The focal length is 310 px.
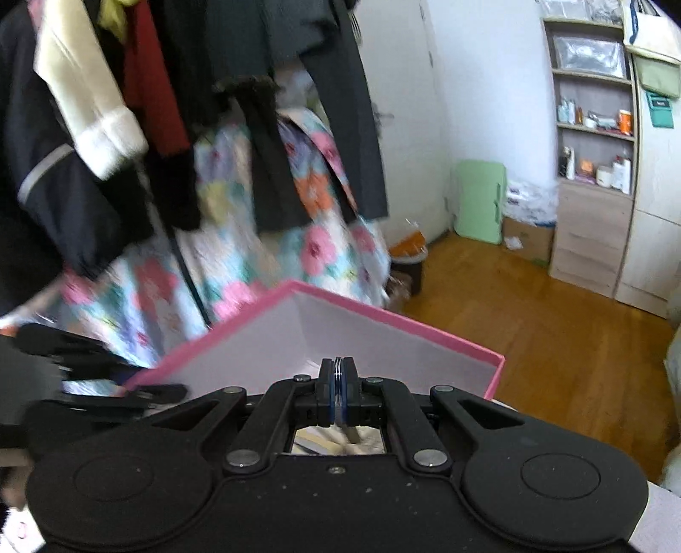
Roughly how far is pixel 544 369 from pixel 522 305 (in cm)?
46.3

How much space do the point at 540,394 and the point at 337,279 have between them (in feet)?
2.989

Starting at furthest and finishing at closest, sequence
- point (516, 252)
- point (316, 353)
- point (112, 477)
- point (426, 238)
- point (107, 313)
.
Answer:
point (426, 238), point (516, 252), point (107, 313), point (316, 353), point (112, 477)

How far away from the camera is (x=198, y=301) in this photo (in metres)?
0.788

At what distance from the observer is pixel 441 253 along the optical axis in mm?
2090

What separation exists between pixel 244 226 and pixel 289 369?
57.7 cm

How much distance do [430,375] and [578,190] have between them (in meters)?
1.707

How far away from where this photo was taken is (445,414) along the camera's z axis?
7.8 centimetres

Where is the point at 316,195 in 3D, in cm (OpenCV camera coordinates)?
(-6.3, -32.6, 100.9)

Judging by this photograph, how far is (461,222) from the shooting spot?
7.406ft

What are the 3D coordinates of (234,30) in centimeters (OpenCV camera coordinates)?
(-25.7, -67.3, 56.5)

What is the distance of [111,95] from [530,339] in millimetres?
1636

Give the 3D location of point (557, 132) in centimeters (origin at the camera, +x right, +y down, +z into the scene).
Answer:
(118.7, -86.9, 122.1)

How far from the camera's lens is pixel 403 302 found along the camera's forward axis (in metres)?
1.633

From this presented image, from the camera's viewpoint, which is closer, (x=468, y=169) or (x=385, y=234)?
(x=385, y=234)

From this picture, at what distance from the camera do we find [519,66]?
4.280 feet

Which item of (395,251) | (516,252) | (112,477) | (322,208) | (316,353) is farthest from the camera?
(516,252)

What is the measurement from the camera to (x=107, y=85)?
0.983ft

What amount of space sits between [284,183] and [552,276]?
1643 millimetres

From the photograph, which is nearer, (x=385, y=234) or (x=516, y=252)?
(x=385, y=234)

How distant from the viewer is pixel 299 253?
1022mm

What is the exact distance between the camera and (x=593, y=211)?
1227 millimetres

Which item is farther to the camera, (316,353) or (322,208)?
(322,208)
